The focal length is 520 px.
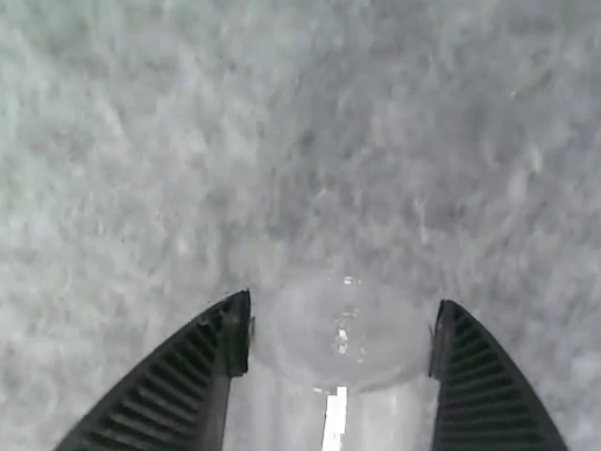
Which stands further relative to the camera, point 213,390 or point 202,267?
point 202,267

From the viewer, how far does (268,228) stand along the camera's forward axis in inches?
5.72

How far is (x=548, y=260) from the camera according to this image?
0.146 meters

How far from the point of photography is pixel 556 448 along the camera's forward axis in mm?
84

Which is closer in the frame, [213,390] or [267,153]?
[213,390]

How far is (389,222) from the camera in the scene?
14.4 centimetres

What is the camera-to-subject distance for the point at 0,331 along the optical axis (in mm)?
159

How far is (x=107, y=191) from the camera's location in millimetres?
143

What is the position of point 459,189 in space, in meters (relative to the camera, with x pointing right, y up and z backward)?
(0.043, 0.010, -0.140)

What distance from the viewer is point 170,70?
0.132 metres

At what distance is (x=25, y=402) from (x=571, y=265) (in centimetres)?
17.0

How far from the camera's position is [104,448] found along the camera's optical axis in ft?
0.275

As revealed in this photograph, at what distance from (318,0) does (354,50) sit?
0.014 metres

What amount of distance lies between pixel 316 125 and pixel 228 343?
0.059 m

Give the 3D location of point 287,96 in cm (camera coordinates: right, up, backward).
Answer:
(-0.3, 3.3, -13.4)

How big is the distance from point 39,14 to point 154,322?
0.086m

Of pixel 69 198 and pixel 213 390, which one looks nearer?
pixel 213 390

